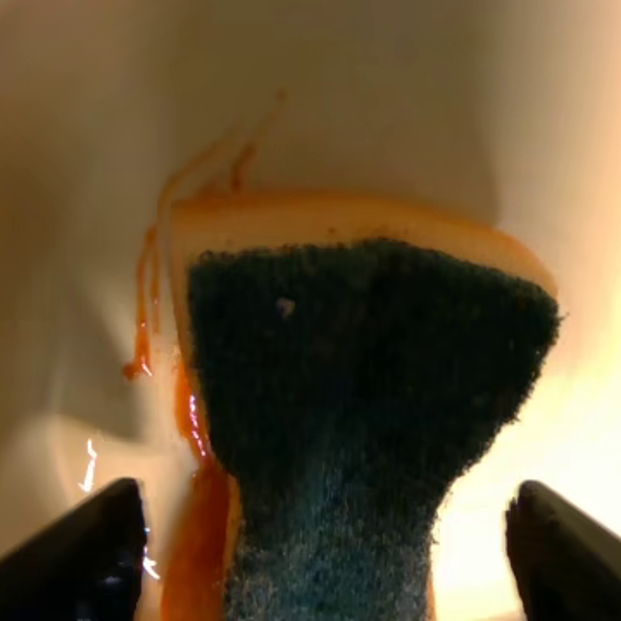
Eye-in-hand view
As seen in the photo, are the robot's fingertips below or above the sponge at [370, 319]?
Below.
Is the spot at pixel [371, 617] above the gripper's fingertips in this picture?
No.
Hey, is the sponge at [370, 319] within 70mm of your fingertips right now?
Yes.
